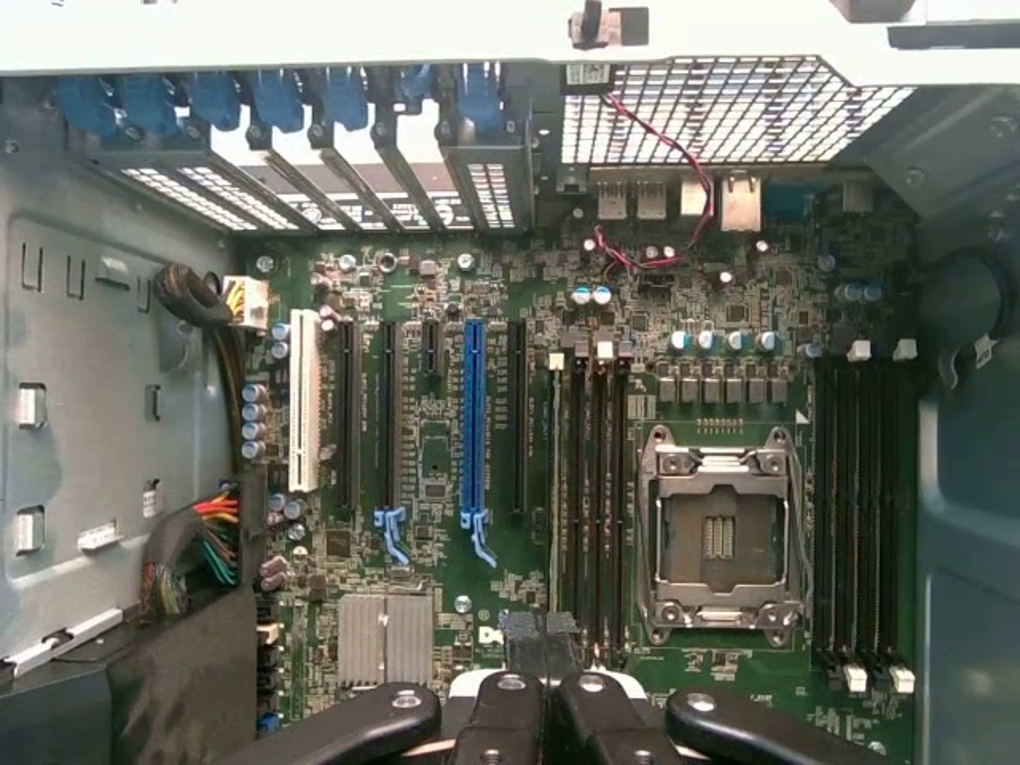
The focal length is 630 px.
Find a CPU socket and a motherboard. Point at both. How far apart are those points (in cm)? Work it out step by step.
CPU socket: at (721, 521), depth ≈ 29.6 cm
Motherboard: at (501, 429), depth ≈ 30.4 cm
Gap in the image plane ≈ 11.3 cm
Depth gap = 30.4 - 29.6 = 0.8 cm
Total distance = √(gap in the image plane² + depth gap²) = √(11.3² + 0.8²) = 11.3 cm
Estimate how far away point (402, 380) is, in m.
0.31
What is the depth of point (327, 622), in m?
0.31
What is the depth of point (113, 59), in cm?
16.0
